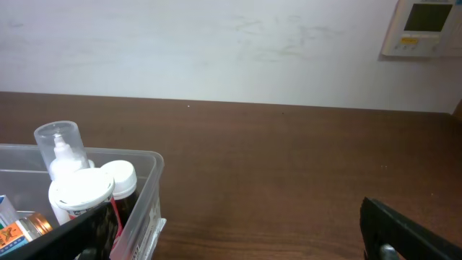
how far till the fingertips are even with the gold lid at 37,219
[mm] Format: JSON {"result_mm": 106}
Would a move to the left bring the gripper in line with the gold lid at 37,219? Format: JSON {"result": true}
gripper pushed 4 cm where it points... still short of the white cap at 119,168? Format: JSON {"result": true}
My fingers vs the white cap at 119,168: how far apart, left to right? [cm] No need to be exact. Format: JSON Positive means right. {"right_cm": -9}
